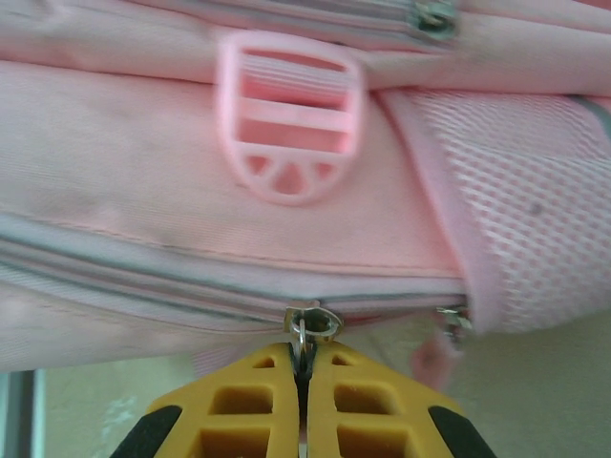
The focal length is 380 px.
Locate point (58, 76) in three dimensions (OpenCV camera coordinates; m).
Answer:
(-0.058, -0.035, 0.088)

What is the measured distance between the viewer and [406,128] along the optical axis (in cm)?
9.5

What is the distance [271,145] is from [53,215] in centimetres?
5.0

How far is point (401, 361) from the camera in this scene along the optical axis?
0.195 metres

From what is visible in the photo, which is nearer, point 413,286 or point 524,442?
point 413,286

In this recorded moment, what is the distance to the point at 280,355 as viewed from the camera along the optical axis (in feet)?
0.272

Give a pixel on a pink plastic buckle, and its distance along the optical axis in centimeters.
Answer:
(288,114), 8.6 centimeters

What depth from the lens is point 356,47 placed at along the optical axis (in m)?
0.090

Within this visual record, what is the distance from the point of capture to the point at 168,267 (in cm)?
8.3

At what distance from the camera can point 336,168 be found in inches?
3.42

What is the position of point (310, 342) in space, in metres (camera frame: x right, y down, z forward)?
(0.002, 0.026, 0.085)

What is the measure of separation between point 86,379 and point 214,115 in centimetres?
23.4

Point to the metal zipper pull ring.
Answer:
(314, 323)

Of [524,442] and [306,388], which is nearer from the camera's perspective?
[306,388]

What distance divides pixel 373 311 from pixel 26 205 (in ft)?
0.262

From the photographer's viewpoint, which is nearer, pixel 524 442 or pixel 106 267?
pixel 106 267

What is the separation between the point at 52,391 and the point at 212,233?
24.5cm

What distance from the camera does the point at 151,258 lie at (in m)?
0.082

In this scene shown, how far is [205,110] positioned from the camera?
3.62 inches
